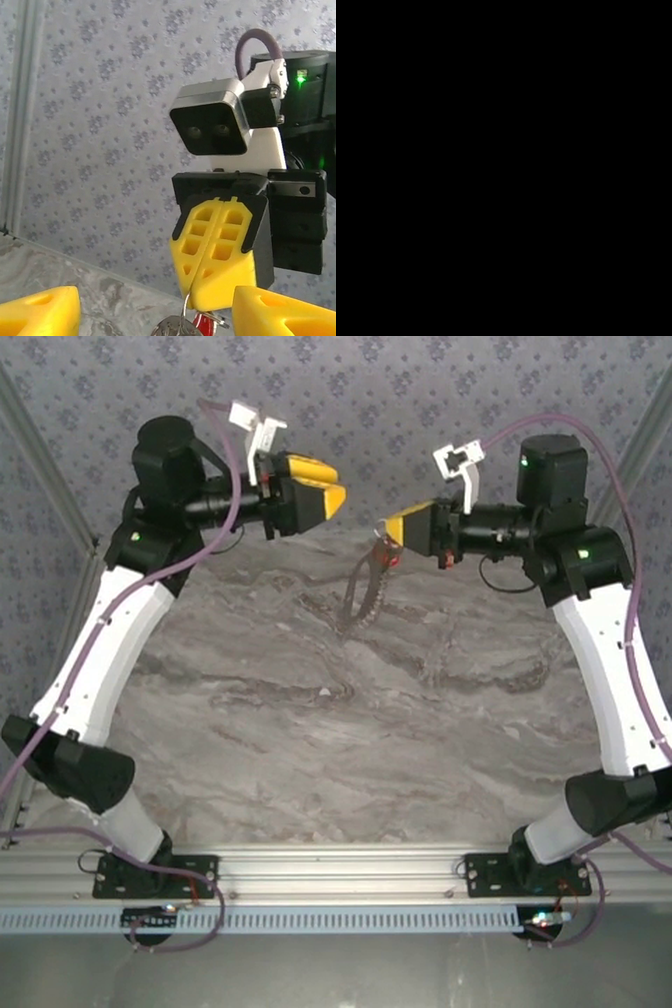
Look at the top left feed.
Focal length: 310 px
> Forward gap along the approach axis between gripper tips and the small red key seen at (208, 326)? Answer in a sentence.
The remaining forward travel before the fingers are even with the small red key seen at (208, 326) is 0.051 metres.
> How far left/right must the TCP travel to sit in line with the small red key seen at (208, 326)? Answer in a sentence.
Seen from the wrist camera, the small red key seen at (208, 326) is offset from the fingertips by 0.030 metres to the right.
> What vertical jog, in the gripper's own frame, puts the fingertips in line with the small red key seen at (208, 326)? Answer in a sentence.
The tool-frame vertical offset from the gripper line to the small red key seen at (208, 326) comes out to 0.070 metres down.
